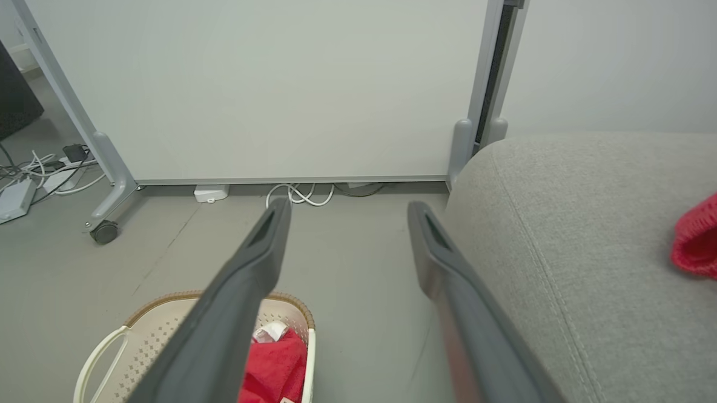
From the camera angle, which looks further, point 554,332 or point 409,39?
point 409,39

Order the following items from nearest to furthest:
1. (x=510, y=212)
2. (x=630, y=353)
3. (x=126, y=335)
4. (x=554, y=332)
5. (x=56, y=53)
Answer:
1. (x=630, y=353)
2. (x=554, y=332)
3. (x=510, y=212)
4. (x=126, y=335)
5. (x=56, y=53)

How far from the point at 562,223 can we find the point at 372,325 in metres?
0.40

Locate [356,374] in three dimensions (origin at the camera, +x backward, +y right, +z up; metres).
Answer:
(-0.502, -0.004, -0.292)

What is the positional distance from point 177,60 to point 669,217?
0.83 m

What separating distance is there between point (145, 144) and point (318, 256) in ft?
1.83

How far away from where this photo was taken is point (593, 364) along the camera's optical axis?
0.634 feet

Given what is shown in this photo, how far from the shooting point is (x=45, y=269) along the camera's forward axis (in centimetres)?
69.1

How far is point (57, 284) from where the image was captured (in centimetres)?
65.6

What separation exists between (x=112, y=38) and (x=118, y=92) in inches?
5.10

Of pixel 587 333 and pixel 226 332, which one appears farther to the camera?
pixel 587 333

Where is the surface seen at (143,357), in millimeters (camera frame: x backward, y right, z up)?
(-440, -332, -243)

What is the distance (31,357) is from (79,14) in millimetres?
700

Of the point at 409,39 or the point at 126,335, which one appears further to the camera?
the point at 409,39

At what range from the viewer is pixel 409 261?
0.68 m

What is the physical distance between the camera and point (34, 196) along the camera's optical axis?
0.93 metres

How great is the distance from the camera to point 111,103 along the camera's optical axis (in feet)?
2.24

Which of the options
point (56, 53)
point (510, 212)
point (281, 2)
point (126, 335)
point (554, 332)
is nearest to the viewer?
point (554, 332)

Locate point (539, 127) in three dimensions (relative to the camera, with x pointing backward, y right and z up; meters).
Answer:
(-0.688, 0.423, 0.173)

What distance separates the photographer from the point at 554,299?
0.768 ft

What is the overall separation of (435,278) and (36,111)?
2376mm

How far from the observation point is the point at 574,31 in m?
0.55

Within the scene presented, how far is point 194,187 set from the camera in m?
0.93
